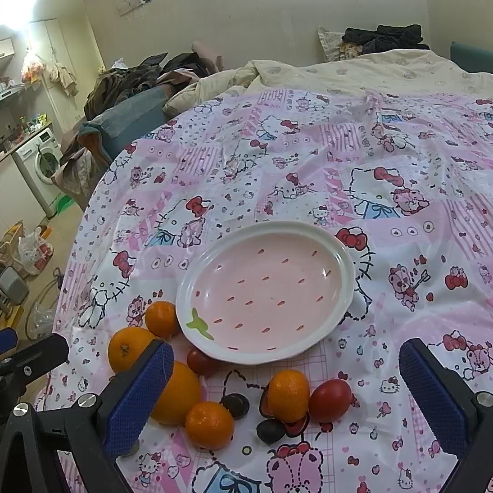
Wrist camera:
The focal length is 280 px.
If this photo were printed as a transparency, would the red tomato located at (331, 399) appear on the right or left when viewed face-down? left
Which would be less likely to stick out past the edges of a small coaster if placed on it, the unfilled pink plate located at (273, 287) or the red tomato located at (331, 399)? the red tomato
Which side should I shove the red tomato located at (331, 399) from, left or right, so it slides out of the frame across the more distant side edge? right
